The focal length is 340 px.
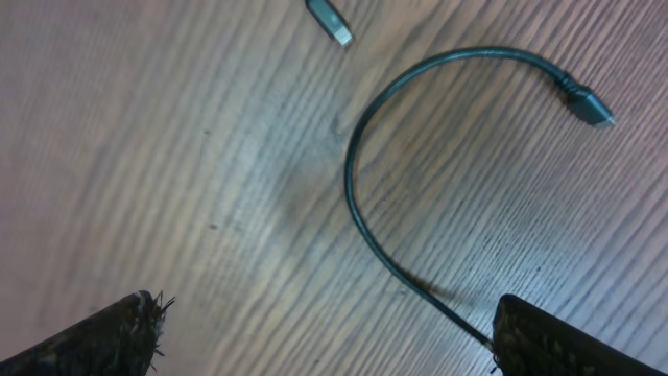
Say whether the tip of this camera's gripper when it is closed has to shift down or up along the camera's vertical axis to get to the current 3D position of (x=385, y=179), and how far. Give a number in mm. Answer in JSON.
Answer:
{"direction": "up", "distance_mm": 39}

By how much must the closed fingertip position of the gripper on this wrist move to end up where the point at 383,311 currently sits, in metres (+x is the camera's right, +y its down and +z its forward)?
(0.032, 0.041, 0.109)

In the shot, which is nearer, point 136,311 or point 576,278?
point 136,311

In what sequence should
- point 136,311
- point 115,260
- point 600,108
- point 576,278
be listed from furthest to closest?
point 115,260
point 576,278
point 600,108
point 136,311

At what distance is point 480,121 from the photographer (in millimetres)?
181

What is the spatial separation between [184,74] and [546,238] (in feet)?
0.73

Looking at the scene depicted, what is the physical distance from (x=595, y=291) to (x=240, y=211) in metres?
0.21

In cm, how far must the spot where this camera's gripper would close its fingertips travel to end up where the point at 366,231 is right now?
10.3

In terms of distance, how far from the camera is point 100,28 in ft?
0.63

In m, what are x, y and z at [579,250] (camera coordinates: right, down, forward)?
(0.139, 0.036, 0.187)

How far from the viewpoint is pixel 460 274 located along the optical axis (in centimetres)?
19.5

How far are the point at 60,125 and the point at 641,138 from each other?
1.075 feet

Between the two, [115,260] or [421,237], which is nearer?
[421,237]

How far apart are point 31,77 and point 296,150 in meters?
0.17

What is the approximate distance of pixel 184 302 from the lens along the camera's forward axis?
215 millimetres

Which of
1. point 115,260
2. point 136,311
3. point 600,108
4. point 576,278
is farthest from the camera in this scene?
point 115,260

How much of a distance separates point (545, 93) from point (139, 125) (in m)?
0.23

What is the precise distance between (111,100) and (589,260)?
0.29 metres

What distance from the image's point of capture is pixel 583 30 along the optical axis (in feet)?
0.56

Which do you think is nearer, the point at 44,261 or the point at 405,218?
the point at 405,218

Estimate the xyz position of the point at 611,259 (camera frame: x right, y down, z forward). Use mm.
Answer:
(155, 41, 187)

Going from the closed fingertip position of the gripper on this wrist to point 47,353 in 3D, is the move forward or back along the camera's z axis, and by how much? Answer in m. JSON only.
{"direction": "back", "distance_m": 0.034}

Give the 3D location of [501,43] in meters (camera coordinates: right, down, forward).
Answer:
(0.088, -0.074, 0.174)

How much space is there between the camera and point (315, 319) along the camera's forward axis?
208mm

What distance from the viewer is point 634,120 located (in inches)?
6.86

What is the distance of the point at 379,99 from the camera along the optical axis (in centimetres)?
18.4

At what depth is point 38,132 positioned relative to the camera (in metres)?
0.20
